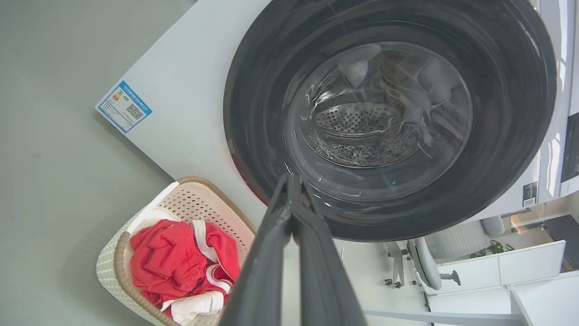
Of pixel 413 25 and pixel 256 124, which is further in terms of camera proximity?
pixel 256 124

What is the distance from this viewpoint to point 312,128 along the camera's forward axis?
1.362 ft

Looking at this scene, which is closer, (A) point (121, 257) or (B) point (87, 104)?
(A) point (121, 257)

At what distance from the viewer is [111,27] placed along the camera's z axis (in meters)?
0.55

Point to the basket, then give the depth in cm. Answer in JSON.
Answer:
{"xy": [190, 204], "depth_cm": 48.2}

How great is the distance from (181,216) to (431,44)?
54.5cm

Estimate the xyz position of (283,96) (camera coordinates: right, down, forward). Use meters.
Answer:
(-0.011, -0.123, 0.351)

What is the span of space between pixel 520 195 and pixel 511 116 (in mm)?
188

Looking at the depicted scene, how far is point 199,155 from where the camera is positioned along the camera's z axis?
1.545 ft

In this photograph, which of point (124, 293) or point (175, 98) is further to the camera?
point (175, 98)

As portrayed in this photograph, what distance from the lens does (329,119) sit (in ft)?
1.35

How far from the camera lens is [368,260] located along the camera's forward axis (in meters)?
1.81

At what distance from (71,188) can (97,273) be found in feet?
0.54

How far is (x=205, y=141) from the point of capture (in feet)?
1.45

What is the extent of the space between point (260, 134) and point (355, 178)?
225 millimetres

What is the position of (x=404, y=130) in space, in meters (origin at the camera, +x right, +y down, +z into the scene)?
(0.201, -0.077, 0.391)

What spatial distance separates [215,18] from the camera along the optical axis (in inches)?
11.94

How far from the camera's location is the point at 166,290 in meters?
0.42
